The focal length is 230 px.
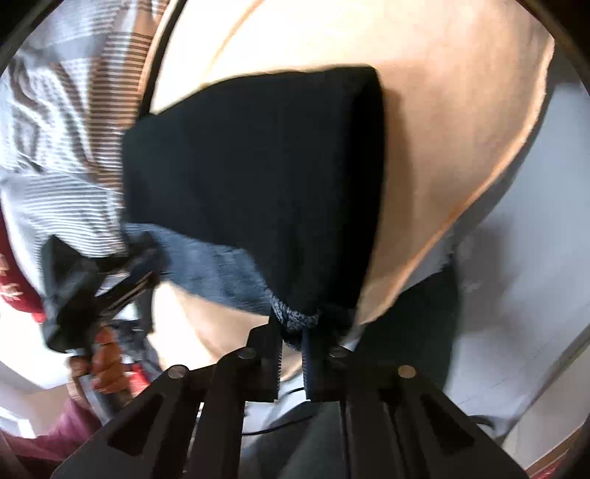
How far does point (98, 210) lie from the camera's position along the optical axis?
436 millimetres

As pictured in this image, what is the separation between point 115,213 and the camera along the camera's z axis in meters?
0.470

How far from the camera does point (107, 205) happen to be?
44.5cm

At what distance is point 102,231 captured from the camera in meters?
0.476

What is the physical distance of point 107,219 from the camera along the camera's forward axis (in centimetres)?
46.7

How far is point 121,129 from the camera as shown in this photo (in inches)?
13.56

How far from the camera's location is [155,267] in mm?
210

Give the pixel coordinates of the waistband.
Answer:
[214, 269]

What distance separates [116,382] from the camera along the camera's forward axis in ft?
0.490

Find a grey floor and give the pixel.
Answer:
(516,258)

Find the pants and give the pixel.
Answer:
(258, 177)
